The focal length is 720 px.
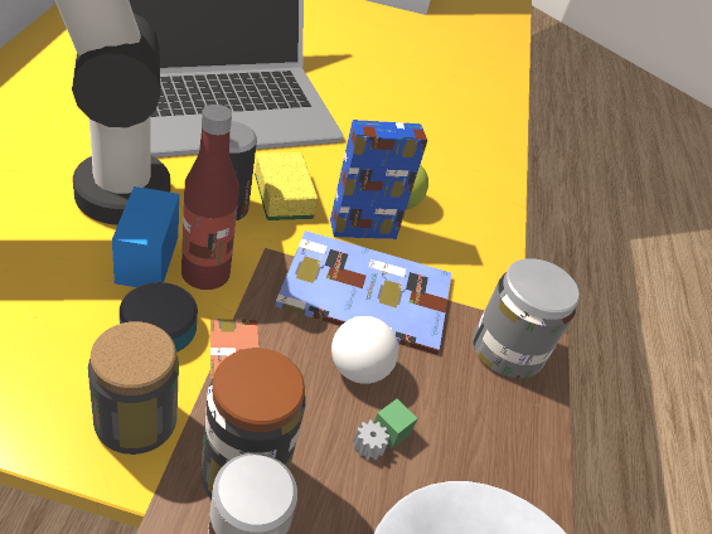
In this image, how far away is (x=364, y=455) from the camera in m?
0.73

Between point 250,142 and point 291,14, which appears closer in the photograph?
point 250,142

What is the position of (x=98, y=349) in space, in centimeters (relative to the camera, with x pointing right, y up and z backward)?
(-22.9, -7.4, -62.5)

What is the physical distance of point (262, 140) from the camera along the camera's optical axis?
42.02 inches

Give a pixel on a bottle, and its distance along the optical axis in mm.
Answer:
[211, 205], 759 mm

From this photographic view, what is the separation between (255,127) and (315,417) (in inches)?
20.12

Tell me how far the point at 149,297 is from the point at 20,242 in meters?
0.20

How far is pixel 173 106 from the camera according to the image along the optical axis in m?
1.08

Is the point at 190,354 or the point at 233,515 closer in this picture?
the point at 233,515

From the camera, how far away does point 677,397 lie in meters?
1.97

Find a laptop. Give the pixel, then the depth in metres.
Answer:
[227,45], 1.174 metres

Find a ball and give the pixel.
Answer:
(364, 349)

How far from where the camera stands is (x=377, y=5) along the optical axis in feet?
4.94

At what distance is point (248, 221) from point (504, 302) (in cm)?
35.8

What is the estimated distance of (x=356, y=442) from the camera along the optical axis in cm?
72.9

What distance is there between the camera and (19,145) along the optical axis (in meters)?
0.97

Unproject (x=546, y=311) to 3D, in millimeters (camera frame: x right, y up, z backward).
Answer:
(197, -46, -768)

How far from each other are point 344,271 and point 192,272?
0.19 metres

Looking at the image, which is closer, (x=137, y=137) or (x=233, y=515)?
(x=233, y=515)

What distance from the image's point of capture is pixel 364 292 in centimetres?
88.6

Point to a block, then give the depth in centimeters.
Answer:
[145,237], 79.0 centimeters
